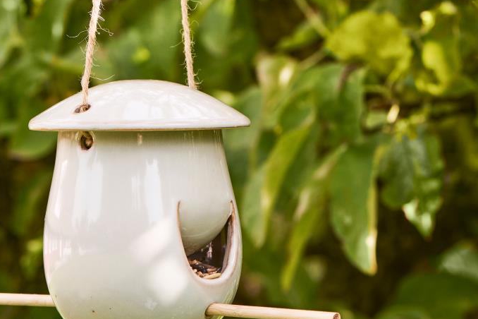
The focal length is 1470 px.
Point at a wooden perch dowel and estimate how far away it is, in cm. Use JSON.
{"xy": [210, 311], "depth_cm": 71.0}
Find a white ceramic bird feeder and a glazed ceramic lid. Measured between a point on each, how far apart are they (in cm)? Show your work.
White ceramic bird feeder: pixel (144, 181), depth: about 70.8 cm
Glazed ceramic lid: pixel (139, 109), depth: about 69.0 cm
Difference in the image plane: about 3.6 cm
Depth difference = 70.8 - 69.0 = 1.8 cm
Total distance = sqrt(difference in the image plane^2 + depth difference^2) = sqrt(3.6^2 + 1.8^2) = 4.0 cm
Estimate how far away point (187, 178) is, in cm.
71.8
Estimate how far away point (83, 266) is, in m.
0.704
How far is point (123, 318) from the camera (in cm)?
69.9
